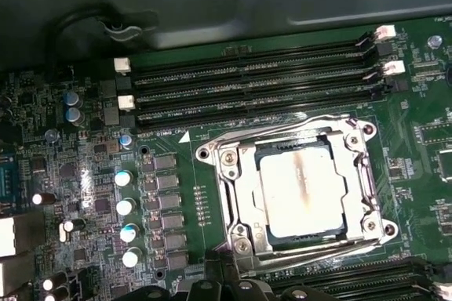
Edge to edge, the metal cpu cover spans 8.2cm.
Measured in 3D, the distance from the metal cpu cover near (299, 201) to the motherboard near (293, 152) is 2.6cm.
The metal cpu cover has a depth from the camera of 16.1cm.
